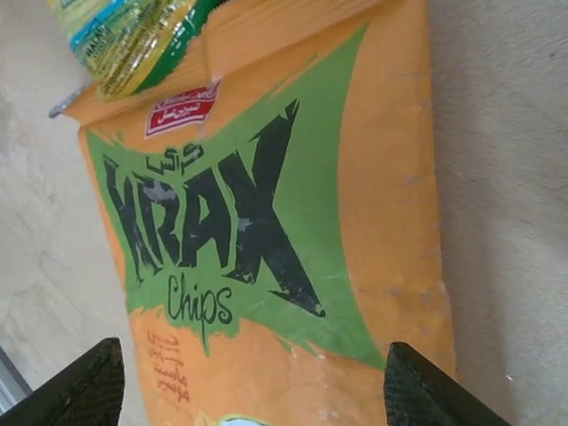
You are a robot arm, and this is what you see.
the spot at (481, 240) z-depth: 5 in
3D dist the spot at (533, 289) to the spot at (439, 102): 2 in
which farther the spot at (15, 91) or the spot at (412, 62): the spot at (15, 91)
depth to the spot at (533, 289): 5 in
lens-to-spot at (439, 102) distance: 5 in
